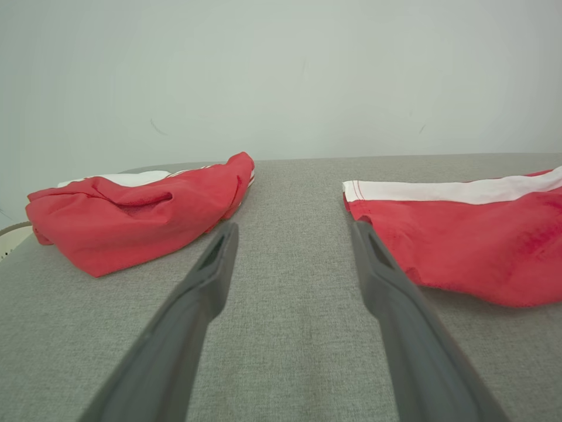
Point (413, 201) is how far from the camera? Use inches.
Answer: 10.9 inches or so.
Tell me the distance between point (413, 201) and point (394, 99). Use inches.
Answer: Approximately 14.4 inches.
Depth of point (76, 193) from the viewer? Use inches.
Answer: Depth: 11.2 inches.
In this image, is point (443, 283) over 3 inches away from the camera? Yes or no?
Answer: yes
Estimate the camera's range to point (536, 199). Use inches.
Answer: Roughly 9.8 inches from the viewpoint.
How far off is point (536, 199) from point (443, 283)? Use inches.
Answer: 6.2 inches or so.
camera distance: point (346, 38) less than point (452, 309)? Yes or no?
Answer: no
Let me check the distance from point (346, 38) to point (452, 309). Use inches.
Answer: I'd say 19.4 inches.
